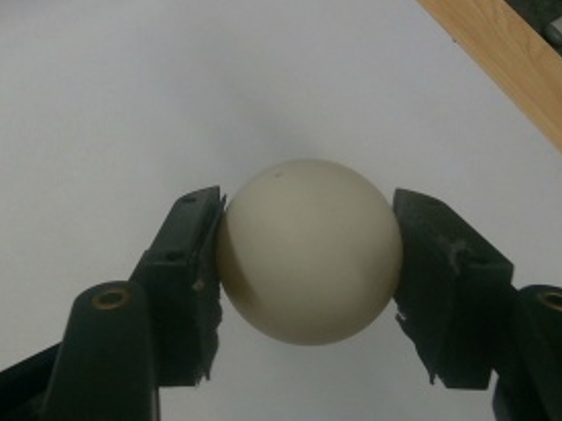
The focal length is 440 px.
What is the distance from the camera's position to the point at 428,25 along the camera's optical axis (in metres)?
0.355

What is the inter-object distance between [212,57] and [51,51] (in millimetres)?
107

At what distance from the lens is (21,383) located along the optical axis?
64 mm

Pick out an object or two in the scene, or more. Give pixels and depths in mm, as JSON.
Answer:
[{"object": "cream ball", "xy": [306, 251], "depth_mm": 83}]

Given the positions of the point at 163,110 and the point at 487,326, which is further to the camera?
the point at 163,110

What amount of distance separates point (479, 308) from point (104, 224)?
22.7 cm

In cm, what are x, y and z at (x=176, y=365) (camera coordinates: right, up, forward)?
(-1.9, -2.8, 7.9)

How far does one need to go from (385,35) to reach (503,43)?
11.8 centimetres

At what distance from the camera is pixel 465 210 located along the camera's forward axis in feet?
1.005

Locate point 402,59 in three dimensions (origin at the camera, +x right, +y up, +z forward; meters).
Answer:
(0.092, 0.115, 0.339)

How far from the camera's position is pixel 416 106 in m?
0.327

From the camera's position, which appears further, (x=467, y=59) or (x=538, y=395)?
(x=467, y=59)

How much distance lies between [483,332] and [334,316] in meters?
0.025

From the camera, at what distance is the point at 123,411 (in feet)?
0.165

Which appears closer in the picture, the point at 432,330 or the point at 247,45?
the point at 432,330

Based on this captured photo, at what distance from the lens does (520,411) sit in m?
0.068

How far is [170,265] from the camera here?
0.242 feet

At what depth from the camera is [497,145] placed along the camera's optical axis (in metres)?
0.330
